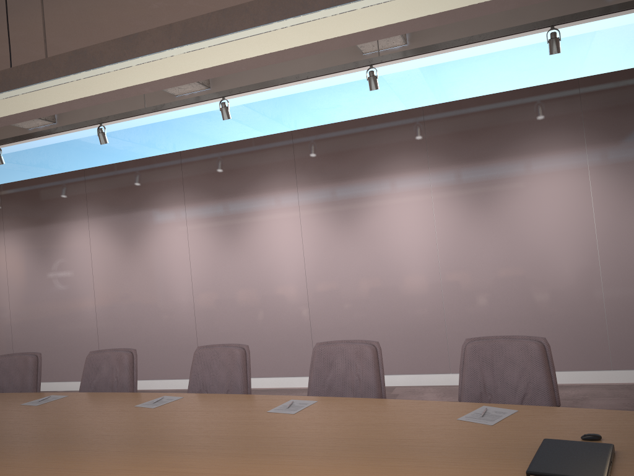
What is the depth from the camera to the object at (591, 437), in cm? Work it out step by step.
Edges: (580, 437), (602, 437)
Real span parallel to the image plane ≈ 7.7 cm
Span in pixels = 602 - 580 = 22 px
Focal length ≈ 550 px
Depth = focal length × real span / span in pixels = 550 × 7.7 / 22 = 192.5 cm
